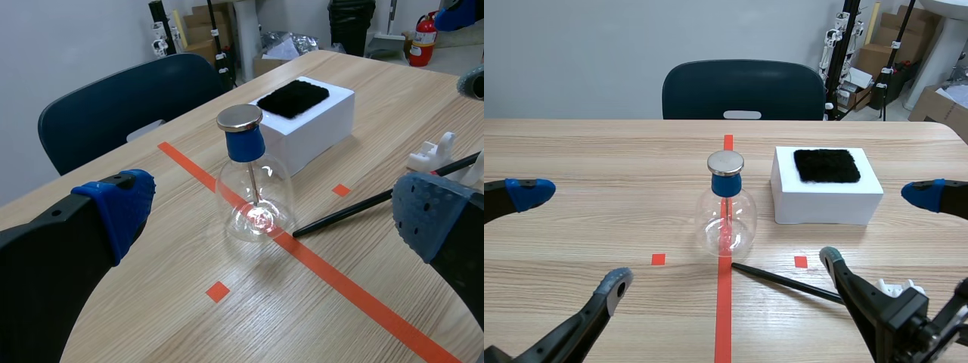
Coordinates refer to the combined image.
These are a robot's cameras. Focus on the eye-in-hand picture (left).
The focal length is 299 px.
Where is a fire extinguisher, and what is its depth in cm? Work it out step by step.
Location: (428, 37)
Endpoints: (413, 36), (435, 42)
Apparent size = √((435 - 413)² + (42 - 36)²) = 23 px
Physical size ≈ 16.5 cm
Distance = focal length · physical size / apparent size = 299 · 16.5 / 23 = 214.5 cm
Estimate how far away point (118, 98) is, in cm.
67.8
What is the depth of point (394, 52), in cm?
244.3
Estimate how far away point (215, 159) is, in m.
0.509
